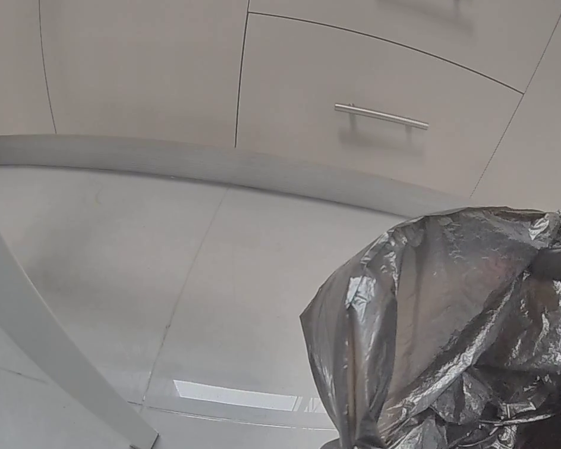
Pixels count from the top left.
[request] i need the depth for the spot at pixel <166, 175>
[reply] 26.7 inches
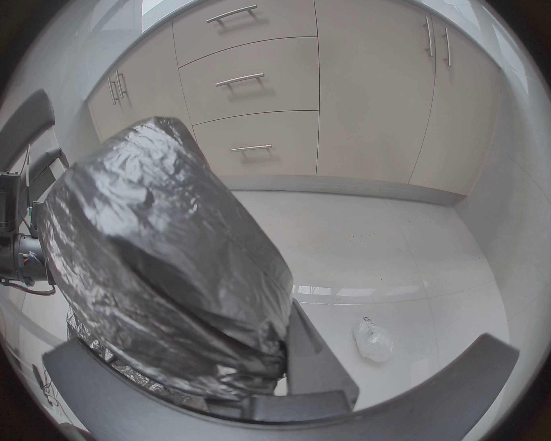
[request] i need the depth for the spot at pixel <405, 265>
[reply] 13.6 inches
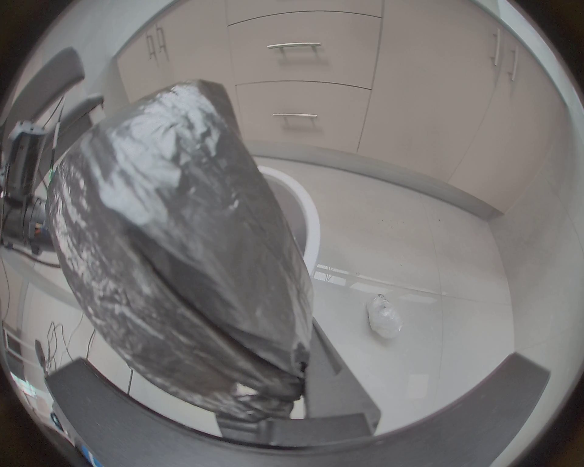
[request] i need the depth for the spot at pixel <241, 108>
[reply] 18.9 inches
